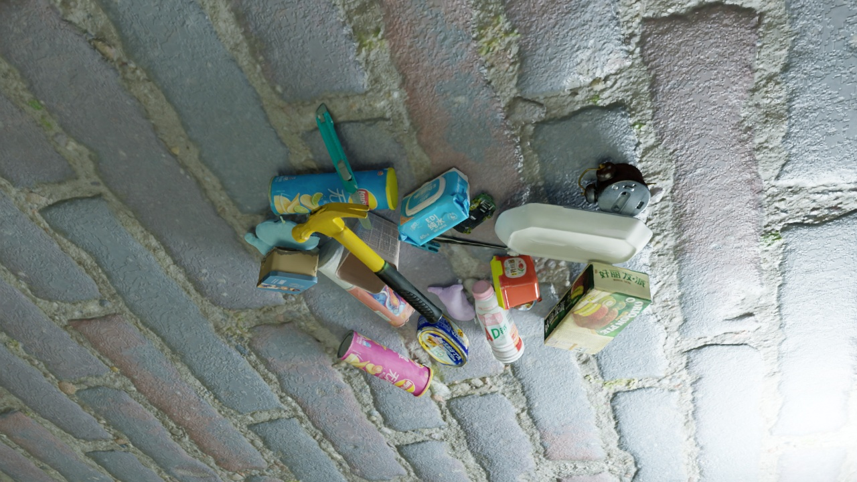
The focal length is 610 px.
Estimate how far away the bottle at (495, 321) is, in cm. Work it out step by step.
Edges: (479, 280), (514, 362)
Actual span across the line of sight: about 17.9 cm
Apparent span = sqrt((514 - 479)^2 + (362 - 280)^2) = 89 px
Depth = focal length * actual span / apparent span = 610 * 17.9 / 89 = 122.7 cm
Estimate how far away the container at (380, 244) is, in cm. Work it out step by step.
Edges: (387, 219), (356, 286)
Actual span across the line of sight: about 13.2 cm
Apparent span = sqrt((387 - 356)^2 + (286 - 219)^2) = 74 px
Depth = focal length * actual span / apparent span = 610 * 13.2 / 74 = 108.8 cm
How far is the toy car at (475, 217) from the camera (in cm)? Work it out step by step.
Edges: (490, 195), (464, 233)
Actual span across the line of sight: about 8.2 cm
Apparent span = sqrt((490 - 464)^2 + (233 - 195)^2) = 46 px
Depth = focal length * actual span / apparent span = 610 * 8.2 / 46 = 108.7 cm
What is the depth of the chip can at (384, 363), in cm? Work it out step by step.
Edges: (342, 342), (429, 385)
Actual span across the line of sight: about 21.7 cm
Apparent span = sqrt((429 - 342)^2 + (385 - 342)^2) = 97 px
Depth = focal length * actual span / apparent span = 610 * 21.7 / 97 = 136.5 cm
